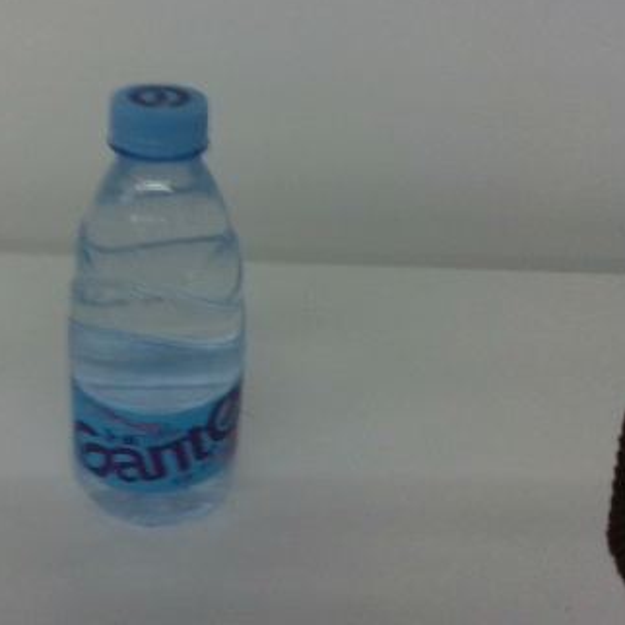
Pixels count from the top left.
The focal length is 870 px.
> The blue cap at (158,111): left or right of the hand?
Left
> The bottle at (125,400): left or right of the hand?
Left
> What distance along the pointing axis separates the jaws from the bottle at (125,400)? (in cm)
About 16.0 centimeters
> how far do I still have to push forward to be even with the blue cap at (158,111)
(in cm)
About 15.0 centimeters
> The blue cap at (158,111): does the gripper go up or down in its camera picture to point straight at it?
Up
